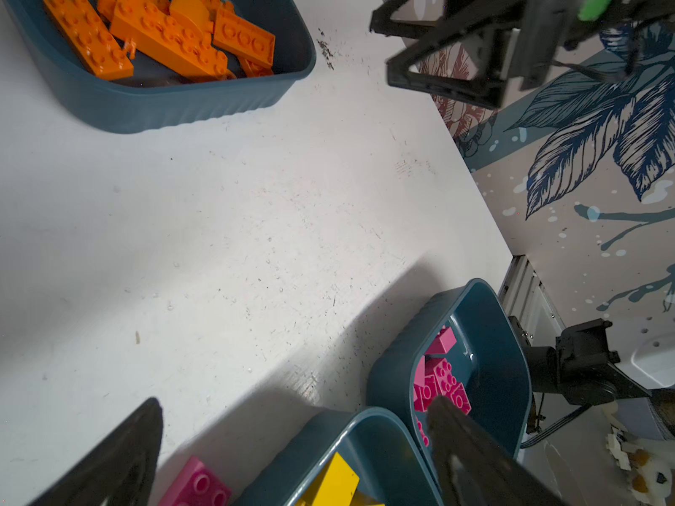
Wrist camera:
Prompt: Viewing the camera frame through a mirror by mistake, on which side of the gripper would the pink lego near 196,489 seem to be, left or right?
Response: right

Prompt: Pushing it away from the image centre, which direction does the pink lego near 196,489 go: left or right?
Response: left

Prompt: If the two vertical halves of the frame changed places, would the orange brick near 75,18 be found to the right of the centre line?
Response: yes

